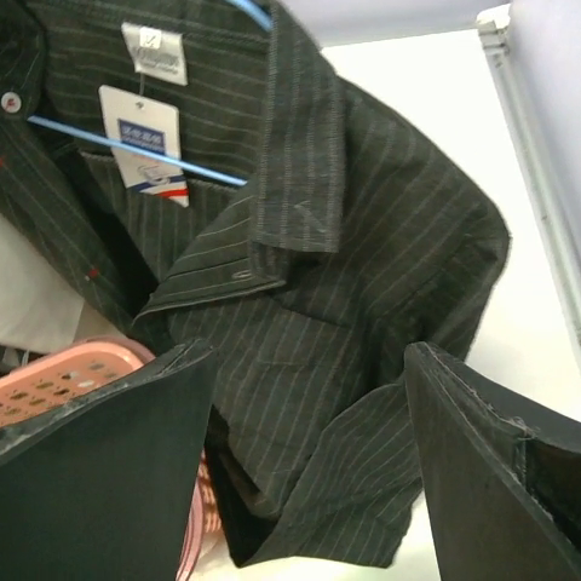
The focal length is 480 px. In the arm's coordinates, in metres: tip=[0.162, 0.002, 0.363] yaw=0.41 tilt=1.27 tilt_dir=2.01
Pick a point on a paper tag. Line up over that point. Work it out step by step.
Paper tag: pixel (156, 51)
Spot straight below the gripper: (347, 445)
Offset right in the image ≈ -0.087 m
Offset up in the image ≈ 0.170 m
Image right, in the arm's axes = (cos(yaw), sin(yaw)) = (cos(0.41), sin(0.41)) = (0.917, 0.399)
Image up, in the arm's axes = (-sin(yaw), cos(yaw)) = (-0.399, 0.917)
Move = offset right × image right + offset up × image up = -0.087 × (0.917, 0.399) + 0.170 × (-0.399, 0.917) = (-0.148, 0.121) m
Goal = tip + move = (0.162, 0.002) + (-0.148, 0.121) = (0.014, 0.123) m
Distance to move = √((-0.148)² + 0.121²) = 0.191 m
Lined up before the move (within 0.02 m)? 0.191 ≥ 0.02, so no
